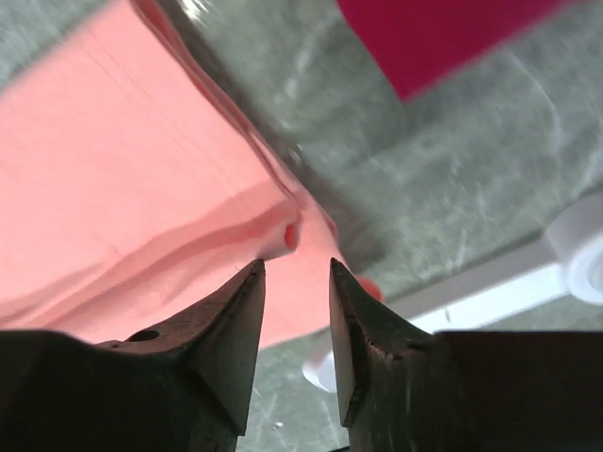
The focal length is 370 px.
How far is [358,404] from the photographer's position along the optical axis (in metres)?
0.071

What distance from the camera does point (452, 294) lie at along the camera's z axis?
20.9 cm

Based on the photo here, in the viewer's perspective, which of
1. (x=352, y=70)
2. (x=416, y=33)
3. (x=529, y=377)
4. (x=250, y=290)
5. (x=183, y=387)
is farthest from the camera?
(x=352, y=70)

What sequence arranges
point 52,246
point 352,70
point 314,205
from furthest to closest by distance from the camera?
1. point 52,246
2. point 314,205
3. point 352,70

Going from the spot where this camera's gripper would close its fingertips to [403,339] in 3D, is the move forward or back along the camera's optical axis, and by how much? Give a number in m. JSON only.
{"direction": "back", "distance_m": 0.076}

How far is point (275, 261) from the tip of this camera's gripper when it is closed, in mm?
48

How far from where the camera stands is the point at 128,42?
14.4 centimetres

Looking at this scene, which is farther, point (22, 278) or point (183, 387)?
point (22, 278)

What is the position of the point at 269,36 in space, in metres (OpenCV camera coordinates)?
(-0.015, -0.073, 0.143)

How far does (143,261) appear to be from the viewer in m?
0.204

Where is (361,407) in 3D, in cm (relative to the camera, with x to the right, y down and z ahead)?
(0.9, 3.3, 6.6)

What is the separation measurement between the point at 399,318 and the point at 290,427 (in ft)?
0.960

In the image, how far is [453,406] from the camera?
0.109ft

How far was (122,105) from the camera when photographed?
6.27 inches

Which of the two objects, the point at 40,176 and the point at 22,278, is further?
the point at 22,278

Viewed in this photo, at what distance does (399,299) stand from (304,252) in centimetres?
7.6

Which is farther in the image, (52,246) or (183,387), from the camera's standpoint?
(52,246)

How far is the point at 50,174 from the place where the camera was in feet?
0.588

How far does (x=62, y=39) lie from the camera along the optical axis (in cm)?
14.4

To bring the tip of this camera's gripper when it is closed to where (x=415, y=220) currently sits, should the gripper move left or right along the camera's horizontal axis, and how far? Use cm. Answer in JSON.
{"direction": "right", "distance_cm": 6.2}

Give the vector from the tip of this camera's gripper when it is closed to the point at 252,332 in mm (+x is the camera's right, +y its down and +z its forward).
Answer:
(-14, 18, -24)

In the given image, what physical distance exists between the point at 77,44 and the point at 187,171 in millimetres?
65

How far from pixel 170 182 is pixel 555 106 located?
17.9cm

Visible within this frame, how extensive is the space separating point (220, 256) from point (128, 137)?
7.2cm

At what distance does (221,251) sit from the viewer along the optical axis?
19.3 cm

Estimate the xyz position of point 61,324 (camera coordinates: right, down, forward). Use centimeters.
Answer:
(-15.4, 6.2, 22.8)

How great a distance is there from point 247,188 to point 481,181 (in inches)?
4.52
